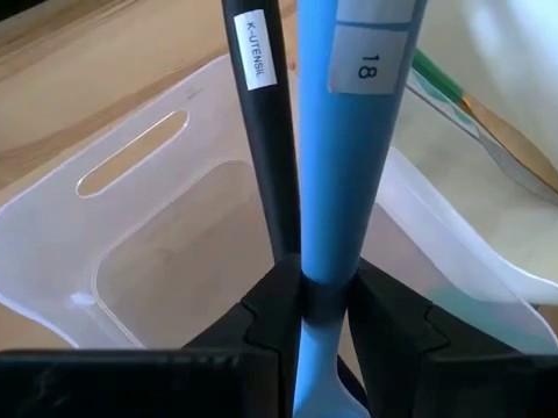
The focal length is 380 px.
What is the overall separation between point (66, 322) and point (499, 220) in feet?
0.899

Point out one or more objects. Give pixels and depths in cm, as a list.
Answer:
- black utensil (264,128): 14.6 cm
- blue utensil (320,174): 6.8 cm

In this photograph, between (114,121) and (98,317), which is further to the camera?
(114,121)

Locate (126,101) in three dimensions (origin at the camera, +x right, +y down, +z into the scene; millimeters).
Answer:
(-96, -67, 237)

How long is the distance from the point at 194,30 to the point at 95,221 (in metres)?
0.147

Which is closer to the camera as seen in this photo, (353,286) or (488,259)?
(353,286)

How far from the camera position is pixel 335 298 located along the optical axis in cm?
9.1

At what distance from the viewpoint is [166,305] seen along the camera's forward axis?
206mm

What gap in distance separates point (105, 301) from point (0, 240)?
6.2cm

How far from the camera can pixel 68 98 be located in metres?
0.232

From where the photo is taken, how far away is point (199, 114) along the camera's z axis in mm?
243

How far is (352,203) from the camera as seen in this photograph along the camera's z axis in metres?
0.071

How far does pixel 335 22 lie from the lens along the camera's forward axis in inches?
1.94

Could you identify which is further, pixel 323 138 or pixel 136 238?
pixel 136 238

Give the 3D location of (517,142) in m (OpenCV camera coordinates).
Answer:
(0.157, -0.044, 0.243)

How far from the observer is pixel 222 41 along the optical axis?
26.3 centimetres

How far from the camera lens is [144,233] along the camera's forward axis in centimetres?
21.5

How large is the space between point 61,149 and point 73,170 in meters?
0.017
